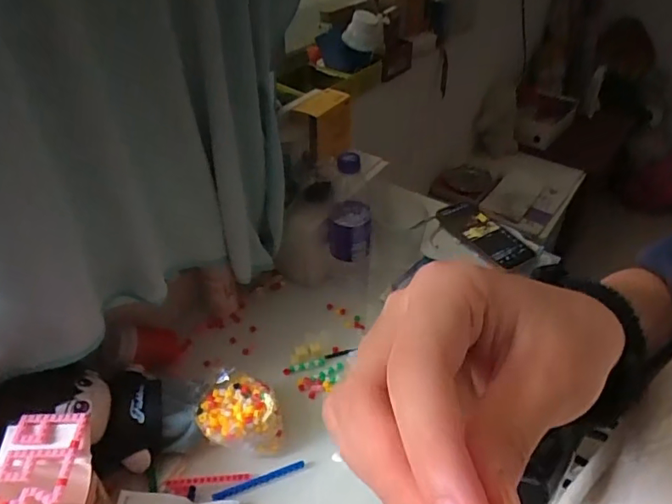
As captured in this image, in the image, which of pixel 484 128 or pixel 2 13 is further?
pixel 484 128

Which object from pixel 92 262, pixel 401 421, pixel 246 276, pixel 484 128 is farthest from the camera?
pixel 484 128

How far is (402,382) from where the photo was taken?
0.448 feet

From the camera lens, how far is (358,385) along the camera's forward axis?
0.511ft

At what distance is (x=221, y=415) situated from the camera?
58.1 cm

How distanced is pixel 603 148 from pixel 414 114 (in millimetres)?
909

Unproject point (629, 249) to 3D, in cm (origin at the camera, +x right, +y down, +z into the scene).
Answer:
(117.5, -1.3, 199.9)

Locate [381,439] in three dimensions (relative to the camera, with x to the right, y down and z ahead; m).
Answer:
(0.013, 0.052, 0.143)

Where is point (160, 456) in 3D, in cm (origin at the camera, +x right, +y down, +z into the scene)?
(-19.5, 22.7, 57.9)

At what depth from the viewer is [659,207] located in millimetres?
2071

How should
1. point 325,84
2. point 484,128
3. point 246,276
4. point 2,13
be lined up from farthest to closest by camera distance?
point 484,128 > point 325,84 > point 246,276 > point 2,13

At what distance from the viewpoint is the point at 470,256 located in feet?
2.564

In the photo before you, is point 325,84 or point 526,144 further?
point 526,144

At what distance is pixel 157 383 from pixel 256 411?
12.8 cm

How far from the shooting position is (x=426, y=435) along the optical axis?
0.415 feet

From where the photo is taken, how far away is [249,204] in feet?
2.347

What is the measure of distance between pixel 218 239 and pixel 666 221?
6.776ft

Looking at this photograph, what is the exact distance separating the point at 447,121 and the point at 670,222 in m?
1.175

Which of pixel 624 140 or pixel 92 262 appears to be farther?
pixel 624 140

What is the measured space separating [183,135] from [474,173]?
116.3 cm

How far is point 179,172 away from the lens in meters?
0.596

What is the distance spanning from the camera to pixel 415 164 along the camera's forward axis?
5.841ft

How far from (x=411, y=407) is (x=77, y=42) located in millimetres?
470
